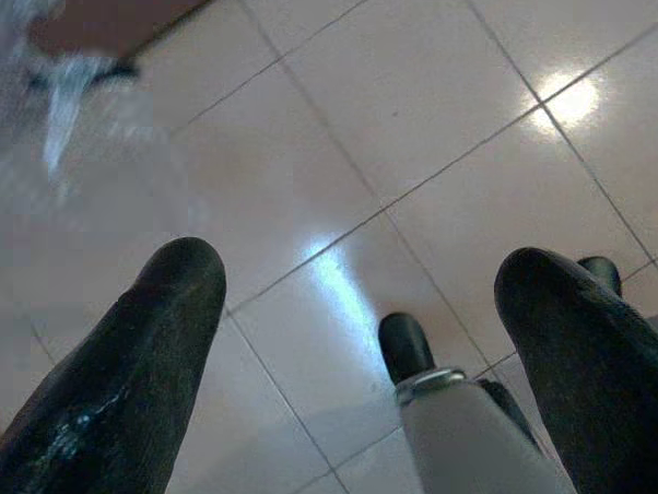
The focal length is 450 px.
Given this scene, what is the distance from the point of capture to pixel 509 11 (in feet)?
2.219

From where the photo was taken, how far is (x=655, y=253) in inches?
25.70

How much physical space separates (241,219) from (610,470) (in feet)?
2.182

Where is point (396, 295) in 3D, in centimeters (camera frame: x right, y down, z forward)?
(10.2, 7.5, 67.7)

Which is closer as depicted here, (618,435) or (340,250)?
(618,435)

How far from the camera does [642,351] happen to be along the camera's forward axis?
63 mm

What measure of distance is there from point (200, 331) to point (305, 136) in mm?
634

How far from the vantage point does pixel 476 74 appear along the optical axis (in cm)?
67.8

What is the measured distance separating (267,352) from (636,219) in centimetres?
59.9

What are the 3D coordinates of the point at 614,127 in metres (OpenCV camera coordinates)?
(0.432, -0.181, 0.661)

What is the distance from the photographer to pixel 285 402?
2.256 ft

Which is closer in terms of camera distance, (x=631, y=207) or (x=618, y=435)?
(x=618, y=435)

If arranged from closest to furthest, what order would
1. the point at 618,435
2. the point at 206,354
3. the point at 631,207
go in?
the point at 618,435 → the point at 206,354 → the point at 631,207

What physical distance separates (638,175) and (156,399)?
0.778 metres

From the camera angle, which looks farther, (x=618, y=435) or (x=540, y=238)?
(x=540, y=238)

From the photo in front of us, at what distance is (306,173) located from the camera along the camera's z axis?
2.272 feet

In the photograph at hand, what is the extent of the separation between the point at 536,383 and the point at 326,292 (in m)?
0.601

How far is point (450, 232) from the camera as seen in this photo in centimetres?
67.3

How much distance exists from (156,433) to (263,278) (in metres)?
0.632

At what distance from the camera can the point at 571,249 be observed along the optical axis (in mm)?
664

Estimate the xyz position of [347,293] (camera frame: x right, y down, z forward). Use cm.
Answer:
(2.6, 7.2, 68.3)

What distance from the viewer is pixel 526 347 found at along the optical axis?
0.092m

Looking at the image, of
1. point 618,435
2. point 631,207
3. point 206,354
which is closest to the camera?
point 618,435
